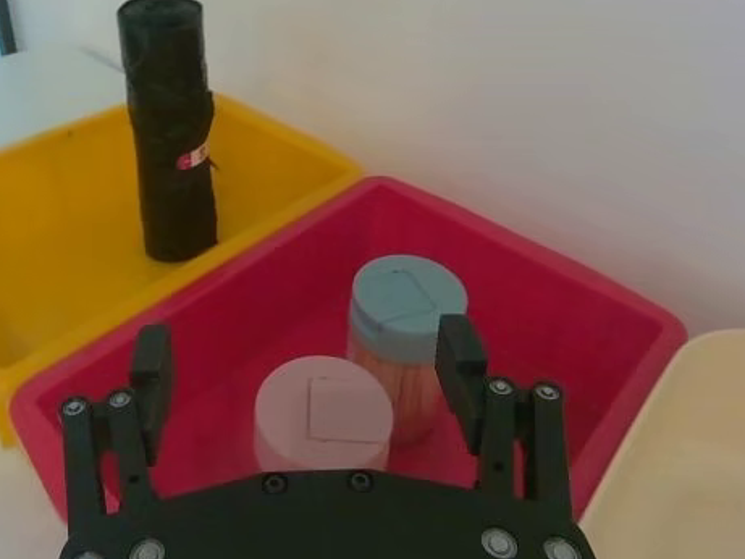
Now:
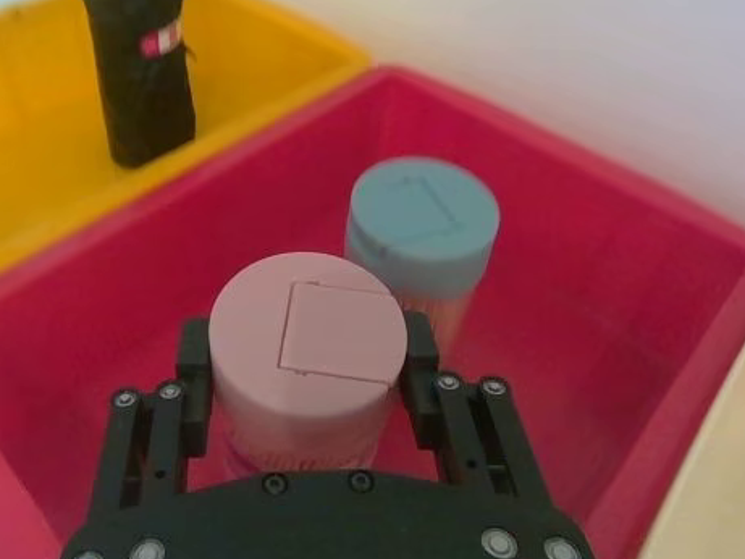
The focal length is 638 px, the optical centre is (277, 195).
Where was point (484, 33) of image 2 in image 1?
[445, 148]
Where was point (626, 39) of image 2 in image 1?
[551, 156]
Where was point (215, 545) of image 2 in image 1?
on the gripper
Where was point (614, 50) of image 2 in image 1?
[544, 164]
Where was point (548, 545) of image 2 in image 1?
on the gripper
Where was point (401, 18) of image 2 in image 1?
[380, 135]
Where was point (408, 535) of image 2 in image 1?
on the gripper
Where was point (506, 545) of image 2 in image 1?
on the gripper
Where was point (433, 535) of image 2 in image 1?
on the gripper
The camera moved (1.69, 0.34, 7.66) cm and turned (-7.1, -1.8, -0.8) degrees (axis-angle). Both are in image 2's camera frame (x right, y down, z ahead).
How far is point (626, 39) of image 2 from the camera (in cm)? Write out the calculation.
In image 1: (551, 156)
Lens distortion: small
Corrected for the turn = (551, 156) rotated by (7.1, 1.8, 0.8) degrees = (581, 79)
Shift in x = 581 - 626 = -45 px
Pixels from centre = 581 - 277 = 304 px
Depth = (focal length × move right - pixels from centre × move ahead) / shift = (638 × 1.69 - 304 × 7.66) / (-45) = (1078.22 - 2328.64) / (-45) = -1250.42 / (-45) = 27.8 cm
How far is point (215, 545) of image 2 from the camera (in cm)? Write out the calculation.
In image 1: it moves with the camera, so can't triangulate
Depth by eye ≈ 9.9 cm
